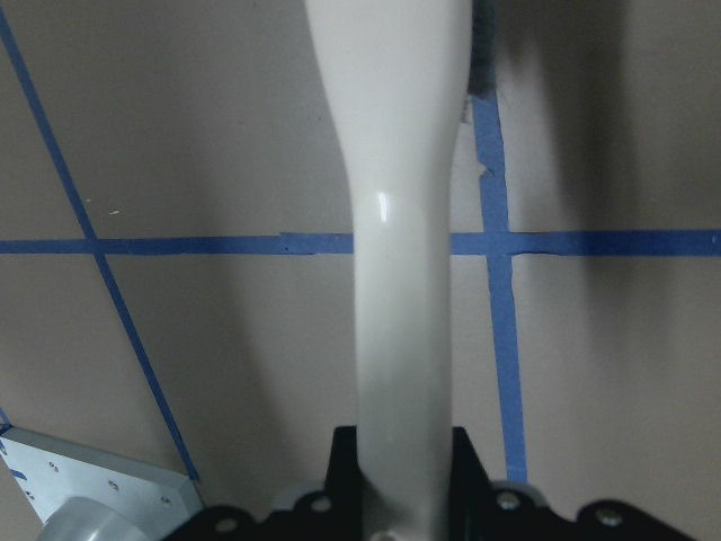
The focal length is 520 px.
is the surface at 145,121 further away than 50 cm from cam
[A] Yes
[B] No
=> B
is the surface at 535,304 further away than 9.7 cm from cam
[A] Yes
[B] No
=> A
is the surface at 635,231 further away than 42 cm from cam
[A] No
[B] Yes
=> A
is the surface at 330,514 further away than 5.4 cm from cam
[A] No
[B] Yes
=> B
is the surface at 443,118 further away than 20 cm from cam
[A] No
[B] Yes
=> A
